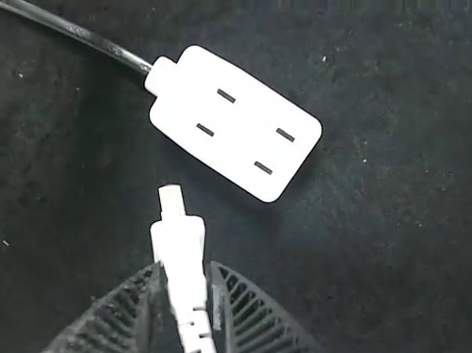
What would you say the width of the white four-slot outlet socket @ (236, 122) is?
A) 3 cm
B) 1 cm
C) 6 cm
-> A) 3 cm
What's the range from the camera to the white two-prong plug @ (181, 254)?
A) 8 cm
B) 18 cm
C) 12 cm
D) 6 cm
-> C) 12 cm
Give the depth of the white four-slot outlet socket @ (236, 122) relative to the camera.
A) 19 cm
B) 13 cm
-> B) 13 cm
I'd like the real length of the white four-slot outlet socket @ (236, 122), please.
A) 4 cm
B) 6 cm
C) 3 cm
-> B) 6 cm
